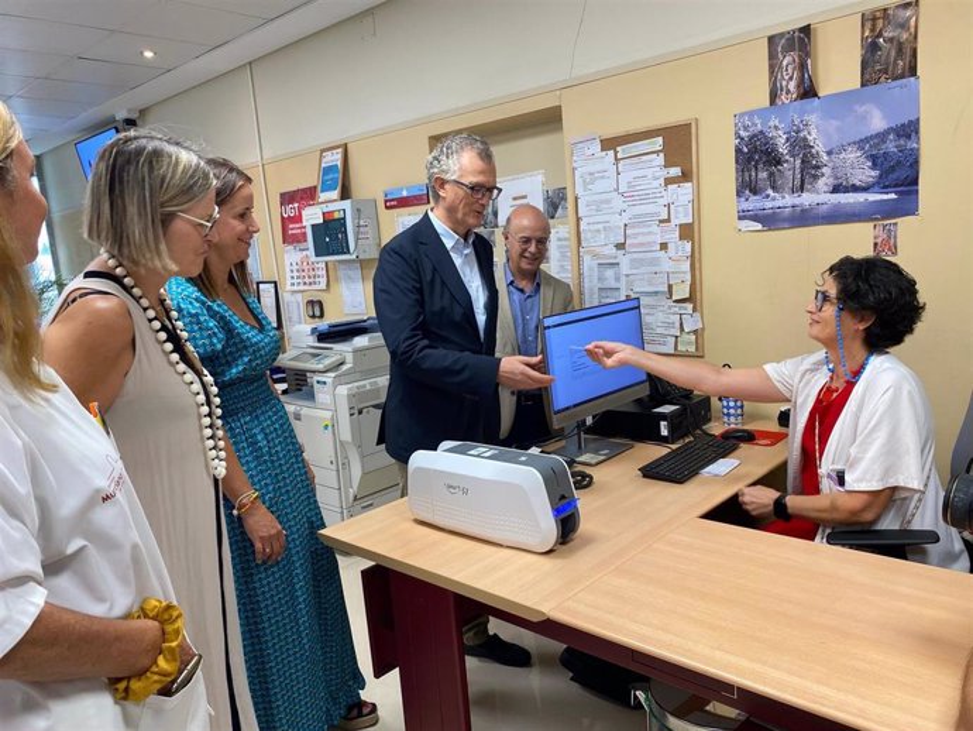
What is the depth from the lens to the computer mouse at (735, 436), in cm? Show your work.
Edge pixels: (718, 435), (755, 435)
Real size parallel to the image plane: about 13.1 cm
Apparent size = 755 - 718 = 37 px
Focal length: about 680 px
Distance from the camera = focal length * real size / apparent size = 680 * 13.1 / 37 = 240.8 cm
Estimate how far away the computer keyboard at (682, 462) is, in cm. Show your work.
Edge pixels: (638, 469), (738, 443)
Real size parallel to the image plane: about 31.9 cm
Apparent size = sqrt((738 - 638)^2 + (469 - 443)^2) = 103 px
Distance from the camera = focal length * real size / apparent size = 680 * 31.9 / 103 = 210.6 cm
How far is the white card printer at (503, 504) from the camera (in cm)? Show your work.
Edge pixels: (407, 482), (579, 509)
Real size parallel to the image plane: about 39.8 cm
Apparent size = sqrt((579 - 407)^2 + (509 - 482)^2) = 174 px
Distance from the camera = focal length * real size / apparent size = 680 * 39.8 / 174 = 155.5 cm
